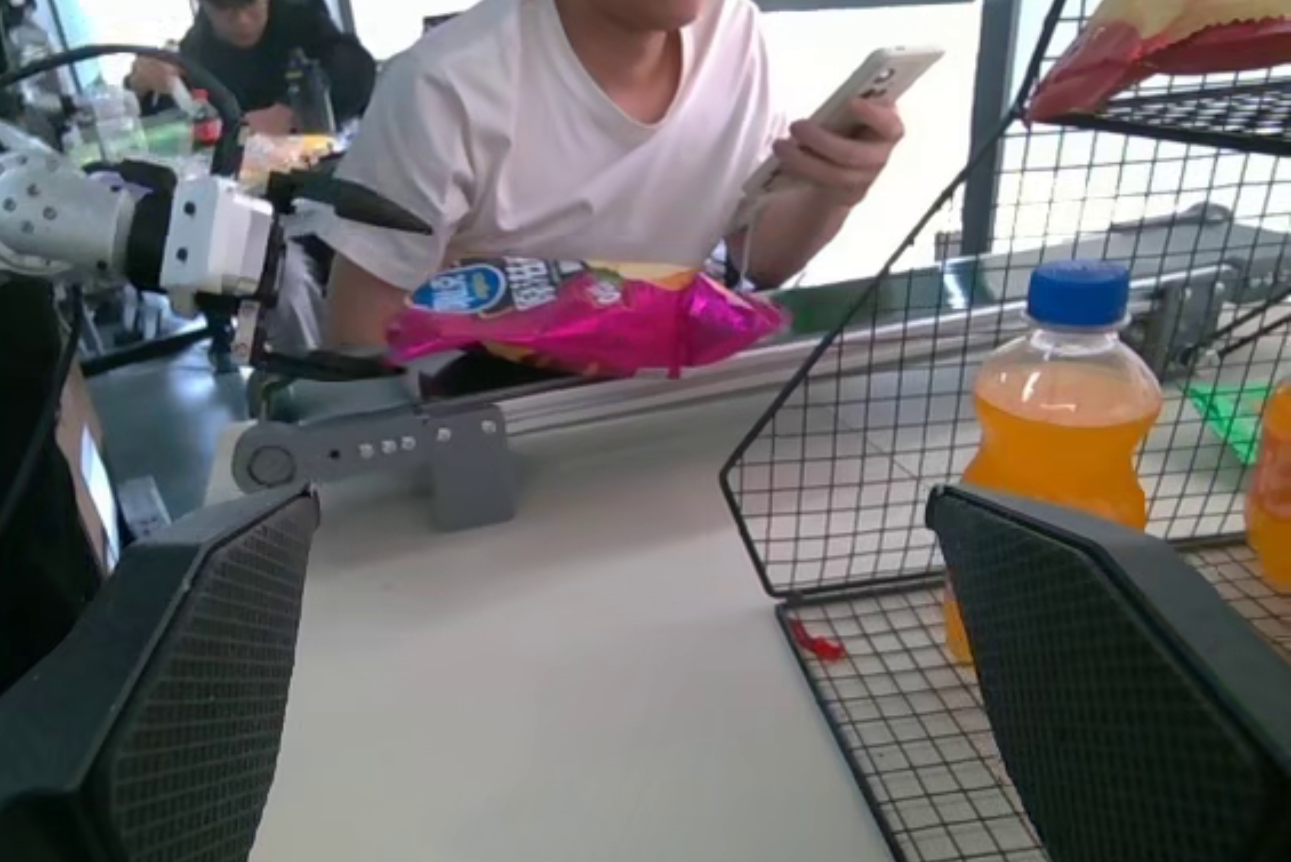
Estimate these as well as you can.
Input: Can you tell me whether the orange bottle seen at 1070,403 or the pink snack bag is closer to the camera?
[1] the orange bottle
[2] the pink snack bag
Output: [1] the orange bottle
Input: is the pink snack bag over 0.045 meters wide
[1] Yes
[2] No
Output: [1] Yes
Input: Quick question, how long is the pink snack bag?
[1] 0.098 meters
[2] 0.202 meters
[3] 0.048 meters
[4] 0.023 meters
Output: [2] 0.202 meters
